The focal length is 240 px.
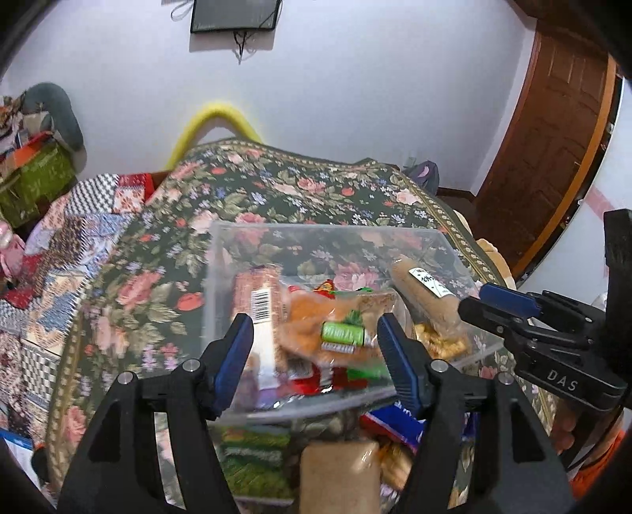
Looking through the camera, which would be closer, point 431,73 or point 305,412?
point 305,412

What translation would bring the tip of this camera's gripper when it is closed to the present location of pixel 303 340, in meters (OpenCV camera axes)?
(-0.008, 0.020, 0.019)

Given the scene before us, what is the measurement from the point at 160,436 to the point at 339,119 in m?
1.466

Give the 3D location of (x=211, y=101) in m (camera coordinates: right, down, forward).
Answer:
(-0.531, -0.778, 0.968)

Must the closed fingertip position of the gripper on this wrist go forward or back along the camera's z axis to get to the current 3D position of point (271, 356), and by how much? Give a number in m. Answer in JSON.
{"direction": "forward", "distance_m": 0.028}

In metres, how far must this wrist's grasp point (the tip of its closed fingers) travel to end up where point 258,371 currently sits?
0.065

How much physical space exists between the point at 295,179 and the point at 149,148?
1113 millimetres

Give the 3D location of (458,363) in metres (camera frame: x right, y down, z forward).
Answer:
(0.110, 0.084, 0.152)

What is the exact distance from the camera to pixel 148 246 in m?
0.287

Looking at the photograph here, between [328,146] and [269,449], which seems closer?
[269,449]

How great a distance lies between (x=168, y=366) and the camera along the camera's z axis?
169 millimetres

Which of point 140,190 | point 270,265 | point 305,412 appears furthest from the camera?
point 140,190

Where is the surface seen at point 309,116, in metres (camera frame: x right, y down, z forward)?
(-0.042, -0.763, 1.180)

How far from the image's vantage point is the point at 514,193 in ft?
4.723

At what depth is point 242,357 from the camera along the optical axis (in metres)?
0.091

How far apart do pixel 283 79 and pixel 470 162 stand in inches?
65.05

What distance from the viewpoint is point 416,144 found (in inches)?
57.61

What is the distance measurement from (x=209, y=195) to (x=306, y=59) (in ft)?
3.504

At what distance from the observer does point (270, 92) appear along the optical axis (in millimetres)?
1026

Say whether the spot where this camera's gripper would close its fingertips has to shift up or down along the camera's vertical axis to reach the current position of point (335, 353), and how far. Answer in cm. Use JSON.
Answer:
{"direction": "down", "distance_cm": 2.5}

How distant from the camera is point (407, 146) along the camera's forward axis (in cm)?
145.9

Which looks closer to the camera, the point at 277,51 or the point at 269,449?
the point at 269,449

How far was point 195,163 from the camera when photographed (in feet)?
1.341

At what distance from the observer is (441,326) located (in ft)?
0.645

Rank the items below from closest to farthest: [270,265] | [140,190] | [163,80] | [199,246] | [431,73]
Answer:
[270,265]
[199,246]
[140,190]
[163,80]
[431,73]

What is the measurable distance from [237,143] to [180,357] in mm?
475

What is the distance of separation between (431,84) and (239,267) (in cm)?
162.4
